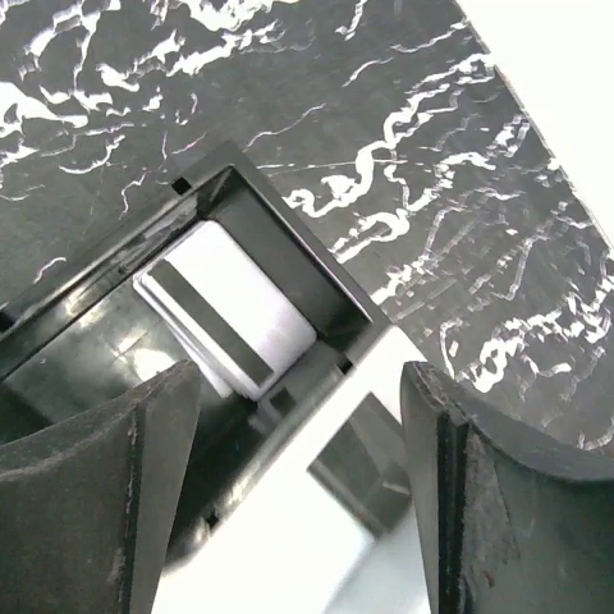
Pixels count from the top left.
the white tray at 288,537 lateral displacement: 0.014 meters left
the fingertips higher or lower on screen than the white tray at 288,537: higher
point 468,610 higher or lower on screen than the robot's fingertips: lower
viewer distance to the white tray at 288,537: 0.290 meters
